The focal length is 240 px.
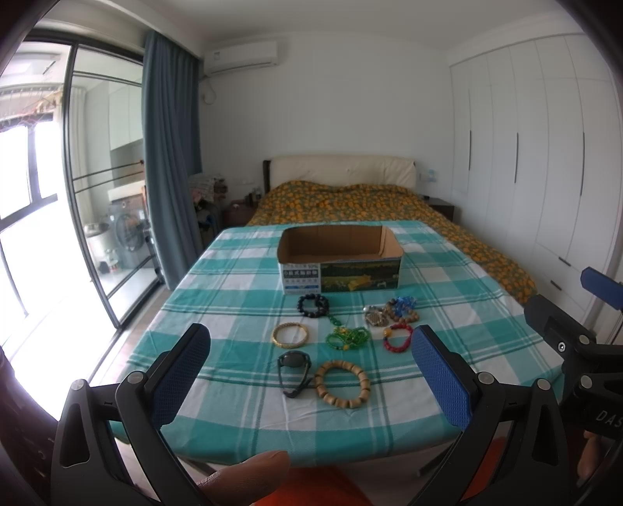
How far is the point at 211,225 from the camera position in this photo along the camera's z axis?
2.398 m

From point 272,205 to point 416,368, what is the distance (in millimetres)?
2157

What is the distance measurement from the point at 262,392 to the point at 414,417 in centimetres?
22.2

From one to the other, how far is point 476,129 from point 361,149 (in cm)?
141.9

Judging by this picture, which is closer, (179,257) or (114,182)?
(179,257)

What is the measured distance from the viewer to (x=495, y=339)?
351mm

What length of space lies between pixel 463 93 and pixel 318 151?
201.6cm

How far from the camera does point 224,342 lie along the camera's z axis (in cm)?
40.8

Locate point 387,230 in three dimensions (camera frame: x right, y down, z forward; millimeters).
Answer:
(220, -78, 649)

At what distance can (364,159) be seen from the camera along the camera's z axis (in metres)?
2.432

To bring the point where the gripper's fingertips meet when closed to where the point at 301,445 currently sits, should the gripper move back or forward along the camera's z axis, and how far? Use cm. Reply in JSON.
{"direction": "forward", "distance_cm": 10.3}

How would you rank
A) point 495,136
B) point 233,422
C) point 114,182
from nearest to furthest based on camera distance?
point 233,422, point 495,136, point 114,182

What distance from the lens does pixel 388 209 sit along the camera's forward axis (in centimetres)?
219.1

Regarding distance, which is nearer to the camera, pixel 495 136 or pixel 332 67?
pixel 495 136

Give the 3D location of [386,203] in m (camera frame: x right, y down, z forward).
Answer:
(0.779, -0.547, 2.290)

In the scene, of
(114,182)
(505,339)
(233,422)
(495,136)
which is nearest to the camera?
(233,422)

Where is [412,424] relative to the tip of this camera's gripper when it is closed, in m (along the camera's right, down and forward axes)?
(0.139, 0.188, 0.114)

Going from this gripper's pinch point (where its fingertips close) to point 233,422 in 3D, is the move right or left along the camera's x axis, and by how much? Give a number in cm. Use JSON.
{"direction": "left", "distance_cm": 10.4}

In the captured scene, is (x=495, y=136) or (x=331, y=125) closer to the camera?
(x=495, y=136)

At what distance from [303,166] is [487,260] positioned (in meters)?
1.994

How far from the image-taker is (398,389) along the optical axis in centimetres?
30.3

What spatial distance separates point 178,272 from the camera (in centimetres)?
191.5

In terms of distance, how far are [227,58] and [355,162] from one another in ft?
6.238

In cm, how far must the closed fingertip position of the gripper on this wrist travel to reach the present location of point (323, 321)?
34.5

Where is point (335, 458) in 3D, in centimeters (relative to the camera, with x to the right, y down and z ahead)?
(3.3, 24.6, 21.7)

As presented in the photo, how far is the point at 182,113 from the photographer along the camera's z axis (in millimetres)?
1908

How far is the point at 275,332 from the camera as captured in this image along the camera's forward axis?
17.01 inches
